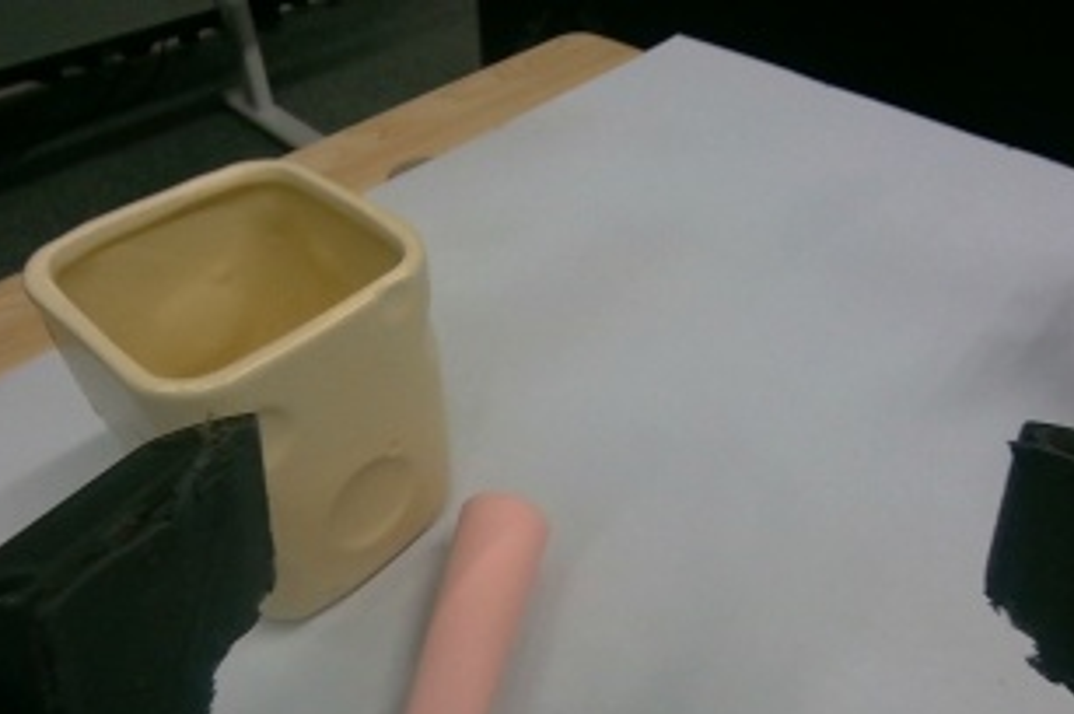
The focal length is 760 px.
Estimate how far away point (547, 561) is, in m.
0.26
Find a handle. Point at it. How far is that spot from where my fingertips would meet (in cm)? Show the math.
Where the fingertips would meet: at (624, 471), depth ≈ 11.4 cm
Handle: at (467, 649), depth ≈ 21.5 cm
Ahead = object depth − fingertip depth = 21.5 − 11.4 = 10.1 cm
Right of the fingertips ≈ -3.6 cm
Down from the fingertips ≈ 5.7 cm
Total distance = √(ahead² + right² + down²) = √(10.1² + (-3.6)² + 5.7²) = 12.1 cm
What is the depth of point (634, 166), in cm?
44.4
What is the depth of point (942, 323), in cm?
35.6
